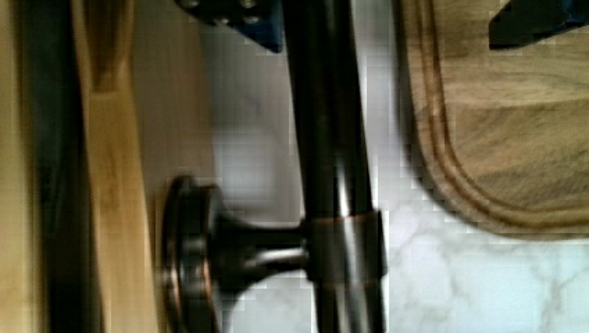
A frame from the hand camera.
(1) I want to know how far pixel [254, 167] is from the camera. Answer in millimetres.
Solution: 215 millimetres
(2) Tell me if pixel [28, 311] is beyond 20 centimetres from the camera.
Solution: no
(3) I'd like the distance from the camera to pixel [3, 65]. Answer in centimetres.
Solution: 8.3 centimetres
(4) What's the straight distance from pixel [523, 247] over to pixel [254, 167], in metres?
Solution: 0.140 metres
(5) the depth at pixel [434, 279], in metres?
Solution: 0.215 metres
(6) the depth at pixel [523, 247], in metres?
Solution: 0.216 metres
